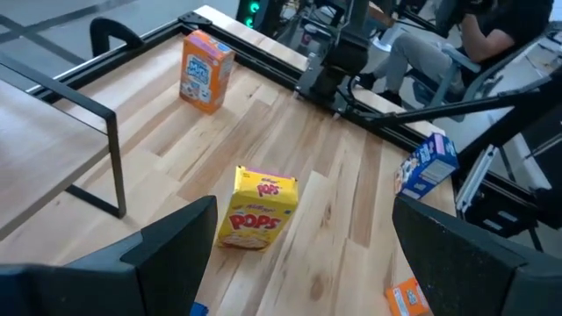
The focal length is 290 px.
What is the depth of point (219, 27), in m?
0.712
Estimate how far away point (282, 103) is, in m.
0.630
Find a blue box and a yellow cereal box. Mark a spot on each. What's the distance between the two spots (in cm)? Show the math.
Blue box: pixel (430, 163), depth ≈ 49.1 cm
Yellow cereal box: pixel (264, 201), depth ≈ 30.6 cm
Offset across the image ≈ 27.9 cm
Depth offset = 49.1 − 30.6 = 18.5 cm
Straight-line distance = √(offset across the image² + depth offset²) = √(27.9² + 18.5²) = 33.5 cm
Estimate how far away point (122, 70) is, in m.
0.525
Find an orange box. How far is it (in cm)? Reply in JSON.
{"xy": [207, 60], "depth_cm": 45.2}
